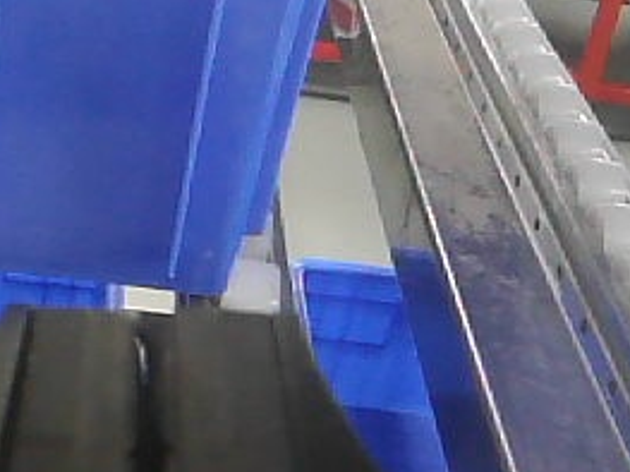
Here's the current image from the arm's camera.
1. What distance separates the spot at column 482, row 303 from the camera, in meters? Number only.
0.416
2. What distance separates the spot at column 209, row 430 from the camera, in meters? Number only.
0.096
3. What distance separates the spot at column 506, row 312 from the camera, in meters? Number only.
0.415
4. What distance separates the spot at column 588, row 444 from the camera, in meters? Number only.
0.370
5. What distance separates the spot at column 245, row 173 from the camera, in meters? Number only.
0.362
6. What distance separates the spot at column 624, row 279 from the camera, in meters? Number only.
0.495
